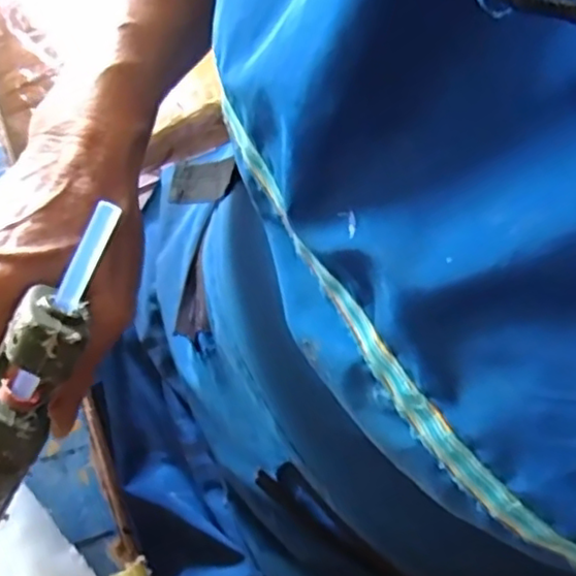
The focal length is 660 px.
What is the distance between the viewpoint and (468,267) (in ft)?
0.574

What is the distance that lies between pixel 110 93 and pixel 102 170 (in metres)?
0.035

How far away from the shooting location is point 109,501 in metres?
0.294

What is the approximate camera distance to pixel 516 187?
0.168 metres

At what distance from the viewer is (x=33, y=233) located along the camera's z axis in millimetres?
244

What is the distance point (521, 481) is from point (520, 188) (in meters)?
0.078

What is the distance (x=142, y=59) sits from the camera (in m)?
0.287

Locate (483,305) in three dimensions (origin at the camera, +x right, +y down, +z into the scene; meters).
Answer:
(0.050, 0.005, 0.176)

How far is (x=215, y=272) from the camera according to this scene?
1.127ft

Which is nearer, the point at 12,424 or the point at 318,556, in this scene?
the point at 12,424

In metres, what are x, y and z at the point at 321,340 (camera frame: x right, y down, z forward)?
(0.011, 0.019, 0.233)

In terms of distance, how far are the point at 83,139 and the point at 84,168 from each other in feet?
0.044

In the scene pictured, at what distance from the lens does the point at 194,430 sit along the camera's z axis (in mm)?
436

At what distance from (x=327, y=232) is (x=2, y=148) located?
0.285 meters

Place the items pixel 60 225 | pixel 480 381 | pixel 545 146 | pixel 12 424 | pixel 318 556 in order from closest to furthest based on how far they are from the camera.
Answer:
pixel 545 146 < pixel 480 381 < pixel 12 424 < pixel 60 225 < pixel 318 556

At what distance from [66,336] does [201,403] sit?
0.508ft

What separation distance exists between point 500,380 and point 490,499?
1.53 inches

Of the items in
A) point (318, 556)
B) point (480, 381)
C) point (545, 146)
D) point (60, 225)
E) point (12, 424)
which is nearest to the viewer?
point (545, 146)

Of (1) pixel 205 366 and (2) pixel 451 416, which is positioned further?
(1) pixel 205 366

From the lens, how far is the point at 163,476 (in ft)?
1.473

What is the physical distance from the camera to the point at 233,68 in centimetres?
23.0

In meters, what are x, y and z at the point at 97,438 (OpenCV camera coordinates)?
(-0.093, 0.073, 0.309)

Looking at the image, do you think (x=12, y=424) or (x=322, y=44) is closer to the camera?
(x=322, y=44)
